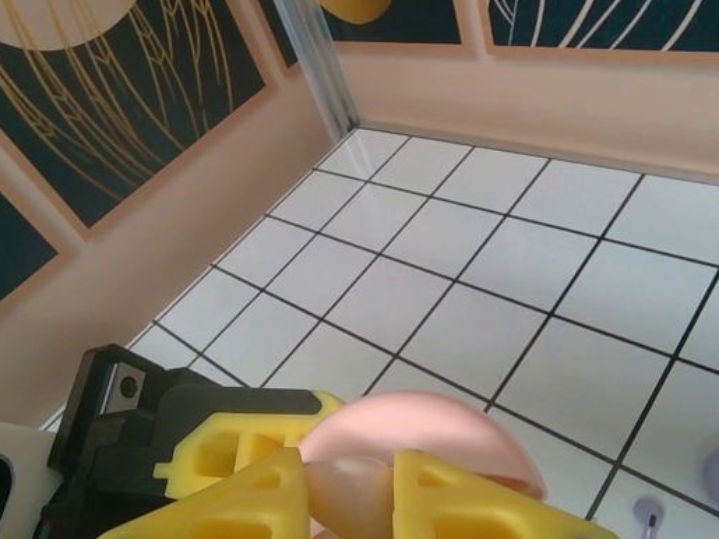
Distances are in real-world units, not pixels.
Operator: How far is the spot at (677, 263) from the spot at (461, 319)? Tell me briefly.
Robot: Close to 0.190 metres.
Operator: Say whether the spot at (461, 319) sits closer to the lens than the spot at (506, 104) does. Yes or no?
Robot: Yes.
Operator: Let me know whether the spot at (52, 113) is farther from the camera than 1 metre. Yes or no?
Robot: No.
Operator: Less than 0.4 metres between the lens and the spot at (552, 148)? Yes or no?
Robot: No.
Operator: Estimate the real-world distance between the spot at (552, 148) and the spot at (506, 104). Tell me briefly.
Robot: About 0.077 metres, straight-line.
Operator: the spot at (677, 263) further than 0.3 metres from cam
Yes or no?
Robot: Yes.
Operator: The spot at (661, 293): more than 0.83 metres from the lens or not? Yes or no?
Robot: No.
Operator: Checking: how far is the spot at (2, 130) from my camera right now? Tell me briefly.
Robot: Roughly 0.550 metres.
